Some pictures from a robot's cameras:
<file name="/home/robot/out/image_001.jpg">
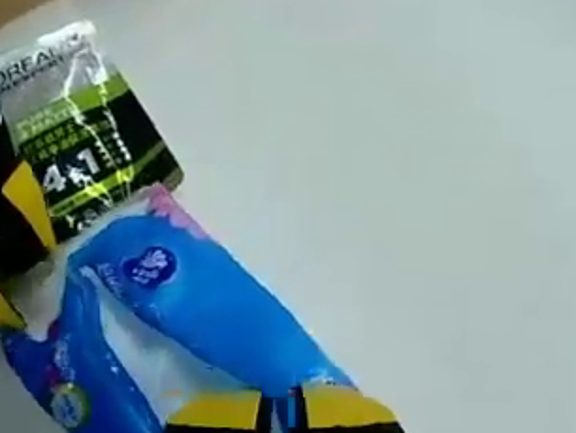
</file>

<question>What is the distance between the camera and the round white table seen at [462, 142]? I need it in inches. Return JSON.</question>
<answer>{"value_in": 9.7}</answer>
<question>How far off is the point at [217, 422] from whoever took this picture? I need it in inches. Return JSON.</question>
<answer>{"value_in": 3.3}</answer>
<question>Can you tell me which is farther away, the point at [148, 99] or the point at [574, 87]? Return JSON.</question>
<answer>{"value": "point at [574, 87]"}</answer>
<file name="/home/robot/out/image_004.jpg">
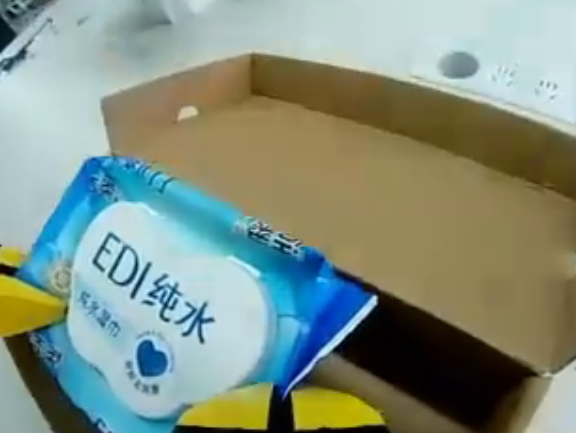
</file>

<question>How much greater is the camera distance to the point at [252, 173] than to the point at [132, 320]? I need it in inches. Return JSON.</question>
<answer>{"value_in": 3.4}</answer>
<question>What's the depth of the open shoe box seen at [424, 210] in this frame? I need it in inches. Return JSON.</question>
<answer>{"value_in": 8.0}</answer>
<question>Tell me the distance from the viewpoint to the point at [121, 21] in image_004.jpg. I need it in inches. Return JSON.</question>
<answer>{"value_in": 28.1}</answer>
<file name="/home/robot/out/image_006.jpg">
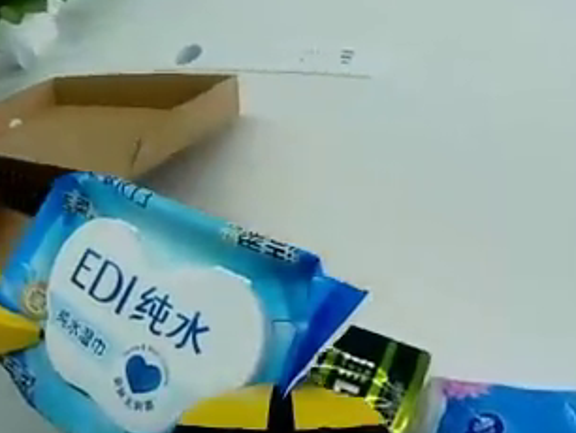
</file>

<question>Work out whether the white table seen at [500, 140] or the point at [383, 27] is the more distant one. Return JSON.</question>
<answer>{"value": "point at [383, 27]"}</answer>
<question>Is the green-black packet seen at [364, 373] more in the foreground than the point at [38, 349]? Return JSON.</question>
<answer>{"value": false}</answer>
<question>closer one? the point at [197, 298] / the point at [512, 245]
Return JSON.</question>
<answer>{"value": "point at [197, 298]"}</answer>
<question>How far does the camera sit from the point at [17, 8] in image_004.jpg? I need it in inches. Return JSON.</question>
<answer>{"value_in": 181.0}</answer>
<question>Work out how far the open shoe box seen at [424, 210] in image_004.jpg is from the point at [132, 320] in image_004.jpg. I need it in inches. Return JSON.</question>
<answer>{"value_in": 6.0}</answer>
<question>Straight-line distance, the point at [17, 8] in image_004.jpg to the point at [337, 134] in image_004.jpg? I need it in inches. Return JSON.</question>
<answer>{"value_in": 272.5}</answer>
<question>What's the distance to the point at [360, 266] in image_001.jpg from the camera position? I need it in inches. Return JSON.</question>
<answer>{"value_in": 7.8}</answer>
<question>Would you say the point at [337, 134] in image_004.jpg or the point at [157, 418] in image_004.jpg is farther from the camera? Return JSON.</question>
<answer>{"value": "point at [337, 134] in image_004.jpg"}</answer>
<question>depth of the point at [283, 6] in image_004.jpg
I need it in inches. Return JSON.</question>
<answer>{"value_in": 19.4}</answer>
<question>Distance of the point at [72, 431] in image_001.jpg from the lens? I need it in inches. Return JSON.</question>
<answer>{"value_in": 4.2}</answer>
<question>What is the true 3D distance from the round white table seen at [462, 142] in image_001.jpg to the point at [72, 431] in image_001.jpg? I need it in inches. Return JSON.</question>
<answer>{"value_in": 10.5}</answer>
